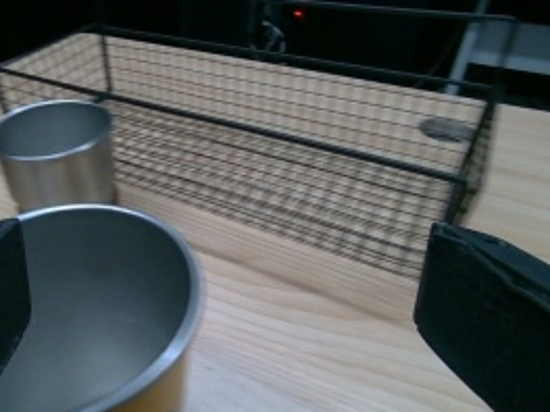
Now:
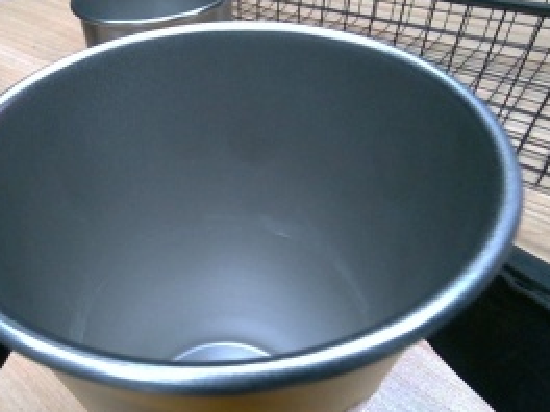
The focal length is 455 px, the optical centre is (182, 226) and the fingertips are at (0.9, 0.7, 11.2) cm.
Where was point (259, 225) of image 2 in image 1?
[113, 316]
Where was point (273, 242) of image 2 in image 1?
[124, 326]
